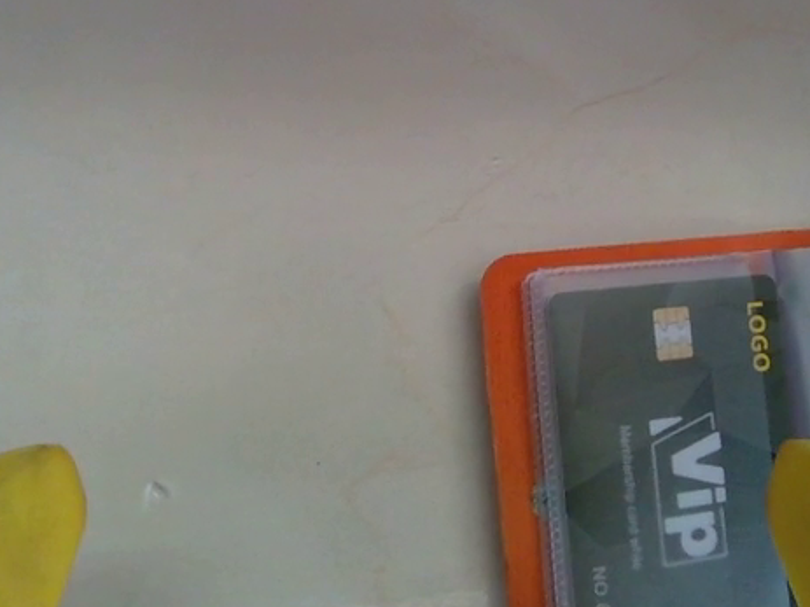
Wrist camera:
| the black credit card ahead of fingertips along the tool axis | 0.04 m |
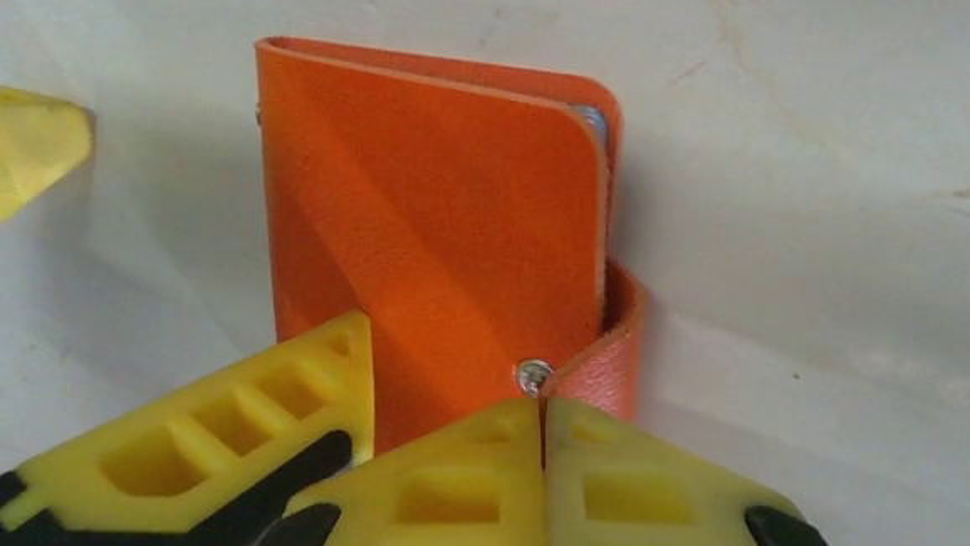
| the orange wallet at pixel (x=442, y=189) ahead of fingertips along the tool axis | 0.03 m |
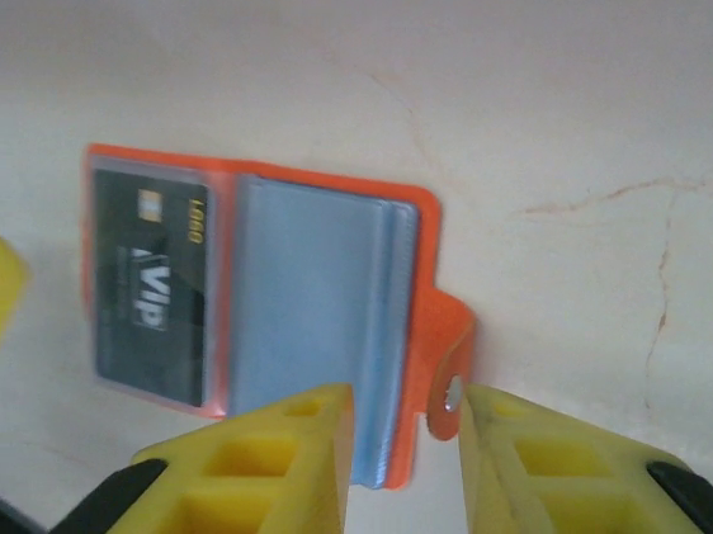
| the black credit card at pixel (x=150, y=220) ahead of fingertips along the tool axis | 0.10 m |
